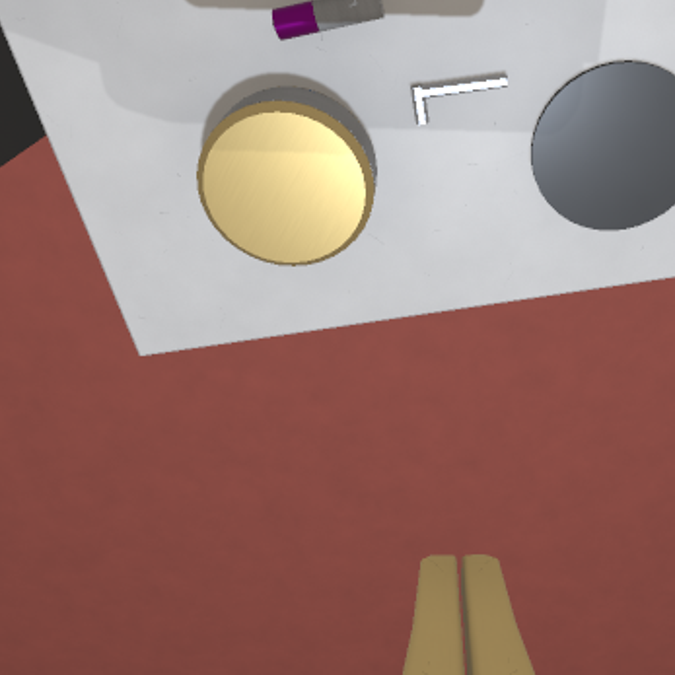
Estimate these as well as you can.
Compute the left/right, up/down and forward/back components of the move to point (343,125), in the hand frame.
(1) left by 1.5 inches, then up by 0.2 inches, then forward by 9.9 inches
(2) right by 1.5 inches, then up by 0.2 inches, then forward by 9.9 inches
Answer: (1)
Is the coaster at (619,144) beyond where the jaws end up after a 6.3 inches advance along their pointing direction?
(1) No
(2) Yes
Answer: (2)
Estimate the left/right move needed to align the gripper with the can.
(1) right by 2.6 inches
(2) left by 2.6 inches
Answer: (2)
